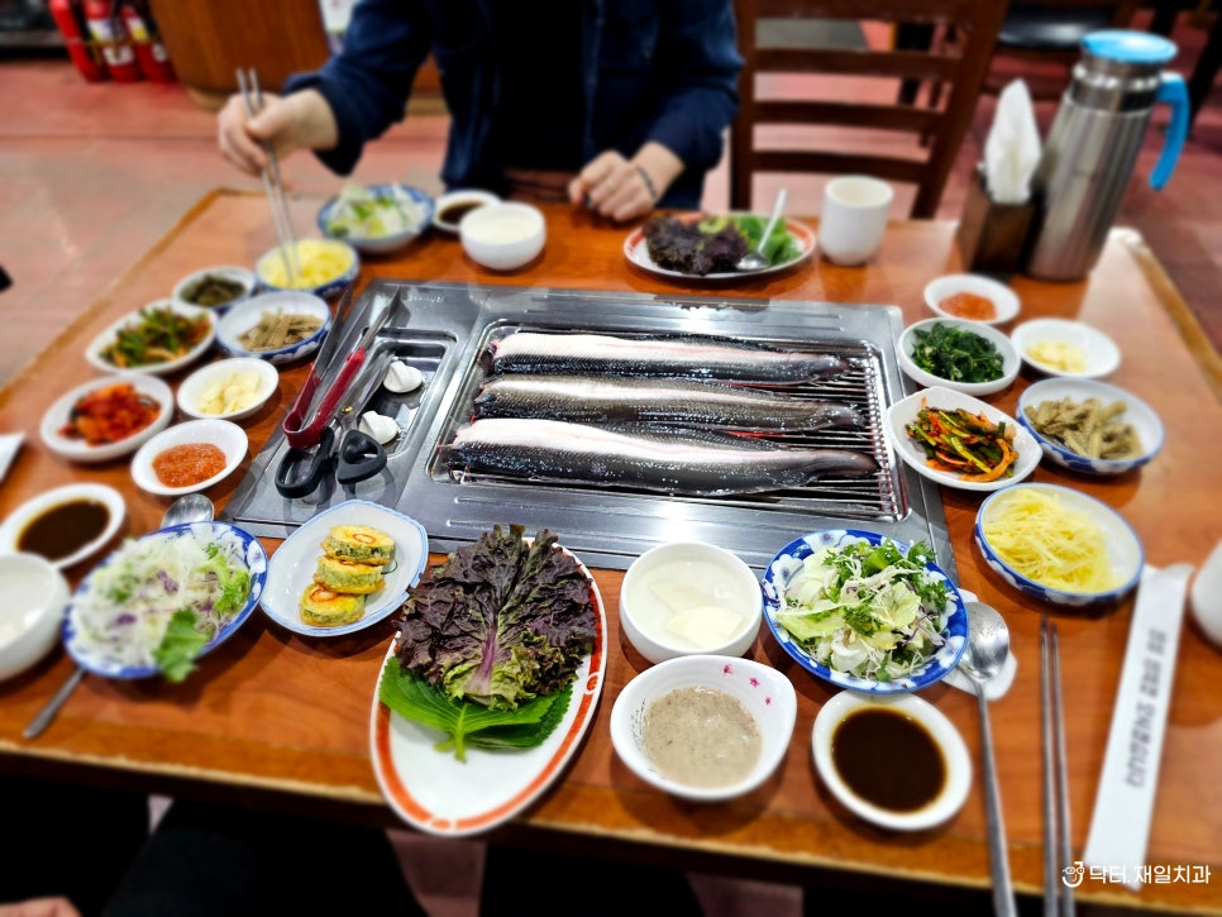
Input: Let me know the length of the stainless steel thermos at column 1101, row 148. Answer in a sentence.
Output: It's about 250 mm long.
Input: Now find how far the plate of leafy greens at column 488, row 682 is from the grill drip tray at column 617, row 514. Tell me briefly.
Output: 178 mm
Input: How far from the stainless steel thermos at column 1101, row 148 is the oval white platter at column 483, row 770? Tell me briefly.
Output: Best guess: 774 mm.
Input: What's the z-distance of the grill drip tray at column 617, row 514 from the camera? Answer in a sentence.
Output: I'd estimate 667 mm.
Input: distance camera the metal spoon on table at column 171, row 516
Answer in a sentence.
Output: That's 671 mm.
Input: Check which of the stainless steel thermos at column 1101, row 148 and the plate of leafy greens at column 488, row 682 is farther from the camera. Answer in a sentence.
Output: That's the stainless steel thermos.
Input: What is the longest dimension of the grill drip tray at column 617, row 514? Answer in a sentence.
Output: My estimate is 541 mm.
